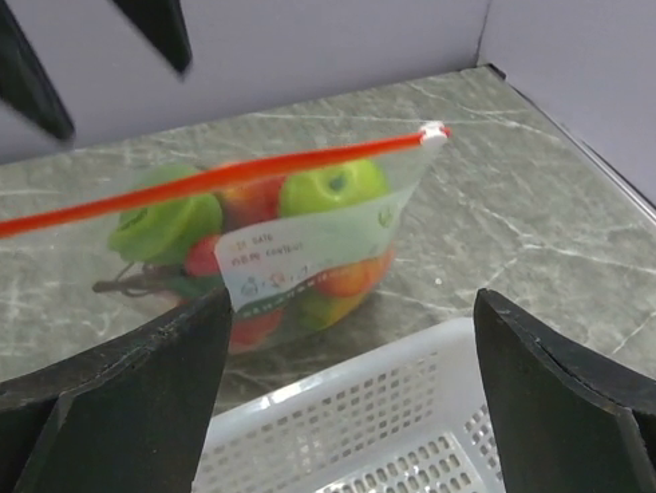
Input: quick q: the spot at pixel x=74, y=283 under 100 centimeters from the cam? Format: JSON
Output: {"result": true}
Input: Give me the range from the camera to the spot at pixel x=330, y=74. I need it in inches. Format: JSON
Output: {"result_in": 29.0}
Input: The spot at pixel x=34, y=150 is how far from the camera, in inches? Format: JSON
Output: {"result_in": 25.9}
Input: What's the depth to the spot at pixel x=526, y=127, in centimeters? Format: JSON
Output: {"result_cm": 69.1}
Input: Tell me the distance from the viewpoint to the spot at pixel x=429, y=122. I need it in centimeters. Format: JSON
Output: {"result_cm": 69.2}
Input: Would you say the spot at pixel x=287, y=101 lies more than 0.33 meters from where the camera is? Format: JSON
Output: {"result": true}
